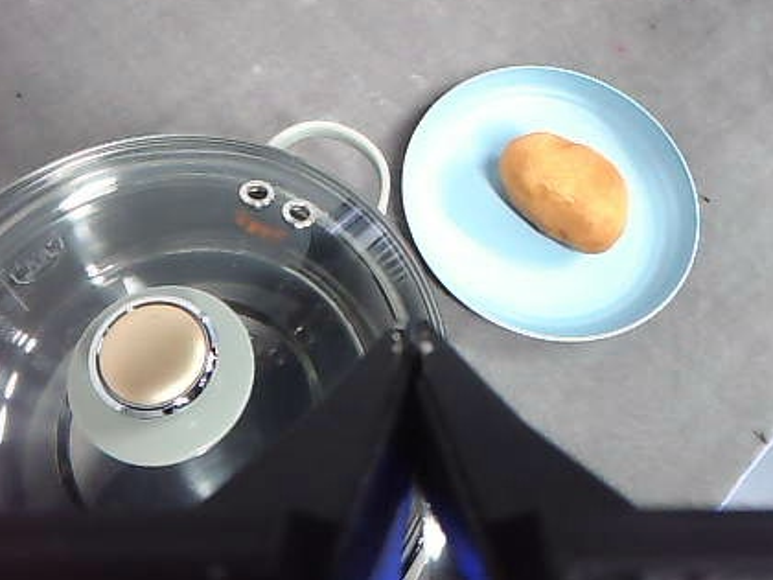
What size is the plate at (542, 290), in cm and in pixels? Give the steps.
True span ≈ 19.7 cm
Opposite edges: (403, 203), (696, 203)
Apparent span = 696 - 403 = 293 px
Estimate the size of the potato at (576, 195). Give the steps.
True span ≈ 8.6 cm
Opposite edges: (501, 160), (626, 218)
Apparent span = sqrt((626 - 501)^2 + (218 - 160)^2) = 138 px
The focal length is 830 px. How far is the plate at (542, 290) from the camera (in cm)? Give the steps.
Distance = focal length * true span / apparent span = 830 * 19.7 / 293 = 55.8 cm
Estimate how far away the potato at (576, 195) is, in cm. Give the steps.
Distance = focal length * true span / apparent span = 830 * 8.6 / 138 = 51.7 cm
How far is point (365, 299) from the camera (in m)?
0.409
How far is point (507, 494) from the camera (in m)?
0.081
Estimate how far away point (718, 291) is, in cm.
55.7
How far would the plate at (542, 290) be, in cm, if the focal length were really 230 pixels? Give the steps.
Distance = focal length * true span / apparent span = 230 * 19.7 / 293 = 15.5 cm
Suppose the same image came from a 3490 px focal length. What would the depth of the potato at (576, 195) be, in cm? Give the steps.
Distance = focal length * true span / apparent span = 3490 * 8.6 / 138 = 217.5 cm
